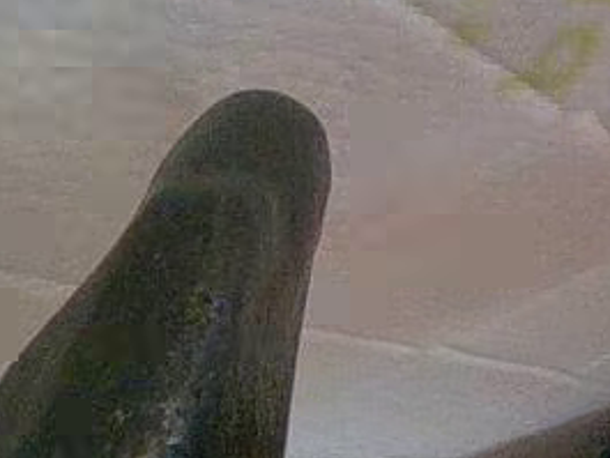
<question>Need depth of the point at column 348, row 118 from the camera. No need to be exact. Write numbers in words.</question>
<answer>seventeen centimetres</answer>
<question>How far away does the point at column 210, row 159 sit from the point where this was shot? No need to be exact. Write numbers in words.</question>
<answer>nine centimetres</answer>
<question>Work out how much farther the point at column 427, row 383 lies from the camera than the point at column 97, row 318 does. No need to be exact. Write numbers in words.</question>
<answer>twenty-eight centimetres</answer>
<question>distance from camera to the point at column 399, row 380? No need to be exact. Write numbers in words.</question>
<answer>thirty-four centimetres</answer>
<question>Is the point at column 316, row 194 at less than 24 centimetres from the camera?</question>
<answer>yes</answer>
<question>how far away is the point at column 307, row 19 from the camera in this shot
No need to be exact. Write numbers in words.</question>
<answer>fifteen centimetres</answer>
